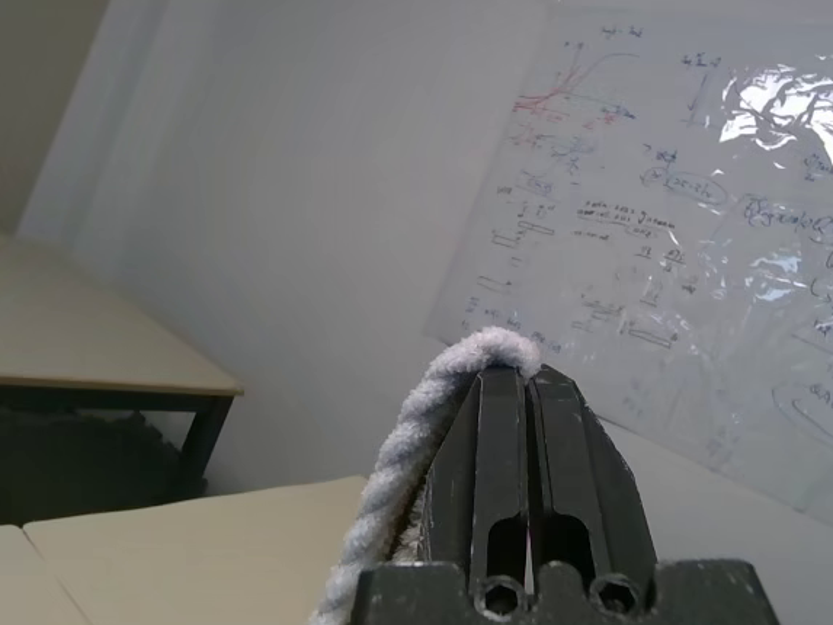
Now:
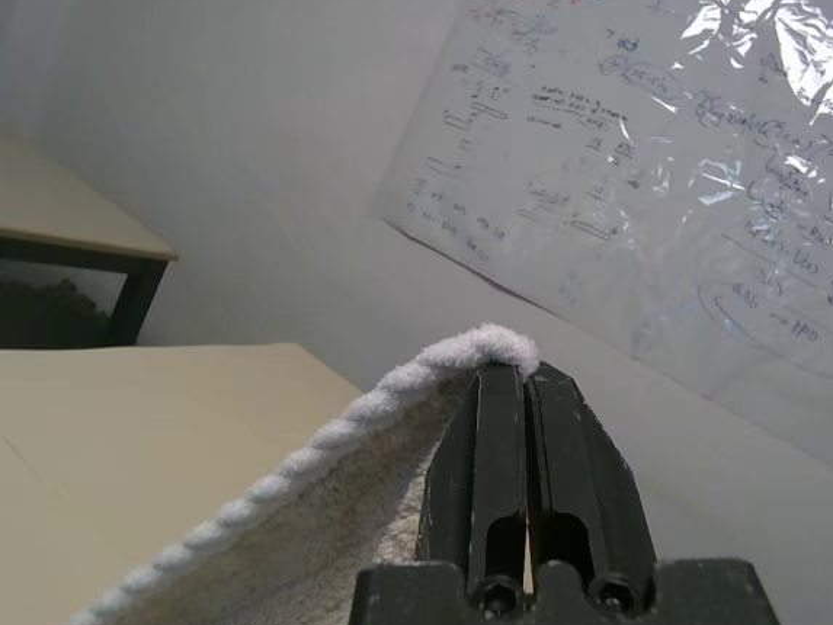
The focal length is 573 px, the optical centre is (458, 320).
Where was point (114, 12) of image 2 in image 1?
[185, 166]
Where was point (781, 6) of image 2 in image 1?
[816, 109]
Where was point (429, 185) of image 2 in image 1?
[482, 303]
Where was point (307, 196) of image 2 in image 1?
[363, 321]
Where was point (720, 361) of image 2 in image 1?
[808, 468]
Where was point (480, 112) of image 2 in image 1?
[527, 230]
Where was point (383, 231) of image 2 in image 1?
[439, 351]
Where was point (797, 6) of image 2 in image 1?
[832, 108]
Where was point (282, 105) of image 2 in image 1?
[337, 236]
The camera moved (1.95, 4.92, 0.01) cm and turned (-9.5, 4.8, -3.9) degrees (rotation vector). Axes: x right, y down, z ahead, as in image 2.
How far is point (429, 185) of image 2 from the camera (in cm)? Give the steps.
Same point in image 1: (482, 303)
Lens distortion: small
Without the rotation = (482, 303) rotated by (9.5, -4.8, 3.9) degrees = (438, 207)
Disparity in y = 207 - 185 = 22 px
Pixels from centre = 207 - 320 = -113 px
Depth = (focal length * move down - pixels from centre * move ahead) / disparity = (573 * 4.92 - (-113) * 0.01) / 22 = (2819.16 - (-1.13)) / 22 = 2820.29 / 22 = 128.2 cm
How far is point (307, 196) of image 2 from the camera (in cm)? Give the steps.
Same point in image 1: (363, 321)
Lens distortion: small
Without the rotation = (363, 321) rotated by (9.5, -4.8, 3.9) degrees = (314, 216)
Disparity in y = 216 - 196 = 20 px
Pixels from centre = 216 - 320 = -104 px
Depth = (focal length * move down - pixels from centre * move ahead) / disparity = (573 * 4.92 - (-104) * 0.01) / 20 = (2819.16 - (-1.04)) / 20 = 2820.2 / 20 = 141.0 cm
